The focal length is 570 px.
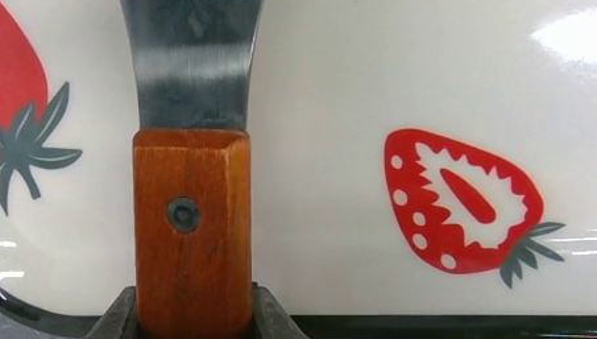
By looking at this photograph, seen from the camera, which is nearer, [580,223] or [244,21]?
[244,21]

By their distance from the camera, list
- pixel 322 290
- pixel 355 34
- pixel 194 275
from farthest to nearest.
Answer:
pixel 322 290 > pixel 355 34 > pixel 194 275

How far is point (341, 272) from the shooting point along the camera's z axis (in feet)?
0.509

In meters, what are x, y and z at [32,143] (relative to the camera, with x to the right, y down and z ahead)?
(-0.078, -0.008, 0.158)

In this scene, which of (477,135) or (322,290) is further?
(322,290)

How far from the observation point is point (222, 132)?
109 mm

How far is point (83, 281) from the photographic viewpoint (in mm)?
175

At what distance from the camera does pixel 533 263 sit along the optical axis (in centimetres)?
14.2

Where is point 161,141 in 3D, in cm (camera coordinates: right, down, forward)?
(-2.6, -0.5, 10.5)

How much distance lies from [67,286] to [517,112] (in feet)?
0.455

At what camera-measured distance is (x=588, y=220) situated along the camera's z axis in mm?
135

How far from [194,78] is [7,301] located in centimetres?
14.2

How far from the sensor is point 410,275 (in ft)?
0.495

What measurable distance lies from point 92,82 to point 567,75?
109mm

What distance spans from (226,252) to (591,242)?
84 mm

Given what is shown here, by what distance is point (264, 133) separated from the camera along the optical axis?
14.2 centimetres

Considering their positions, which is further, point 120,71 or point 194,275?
point 120,71

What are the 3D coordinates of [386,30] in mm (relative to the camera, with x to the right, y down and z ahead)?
(18, -29, 127)

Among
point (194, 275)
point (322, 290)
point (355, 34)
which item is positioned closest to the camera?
point (194, 275)

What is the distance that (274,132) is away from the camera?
0.464ft

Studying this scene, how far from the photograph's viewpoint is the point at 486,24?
0.123m

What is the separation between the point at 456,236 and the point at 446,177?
0.052ft
